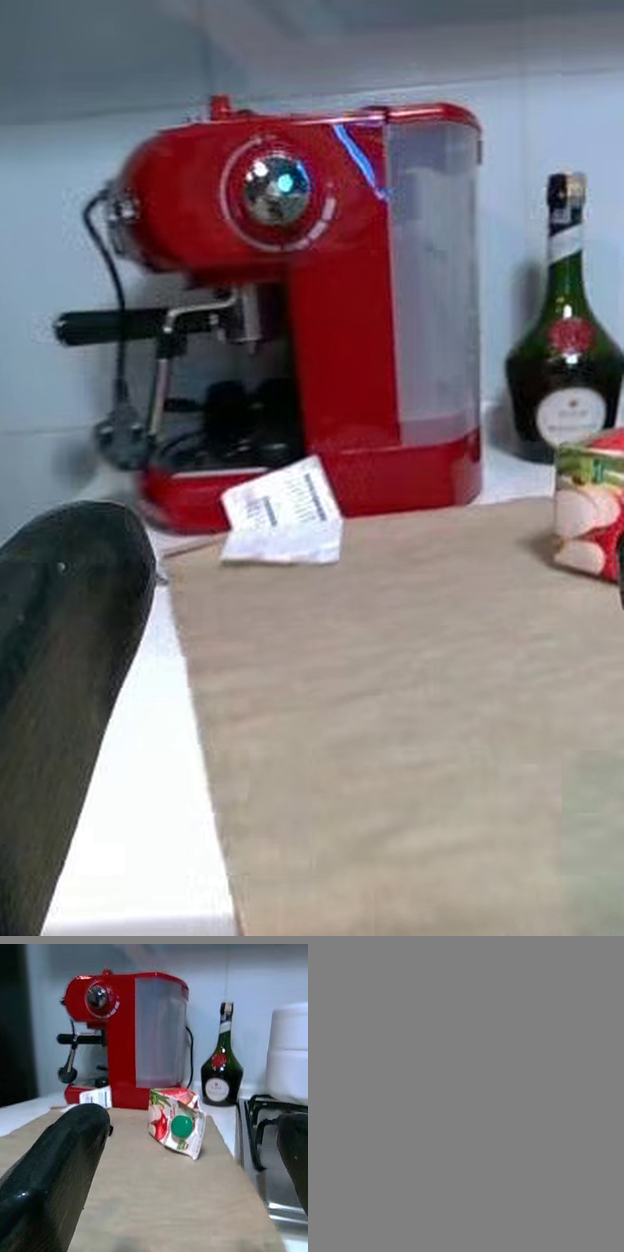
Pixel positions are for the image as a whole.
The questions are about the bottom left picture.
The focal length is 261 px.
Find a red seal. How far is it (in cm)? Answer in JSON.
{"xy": [221, 1059], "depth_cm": 60.4}
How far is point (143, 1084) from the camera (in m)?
0.54
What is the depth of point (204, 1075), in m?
0.62
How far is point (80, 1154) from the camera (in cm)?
7.4
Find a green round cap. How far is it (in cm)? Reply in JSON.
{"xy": [176, 1122], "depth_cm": 34.3}
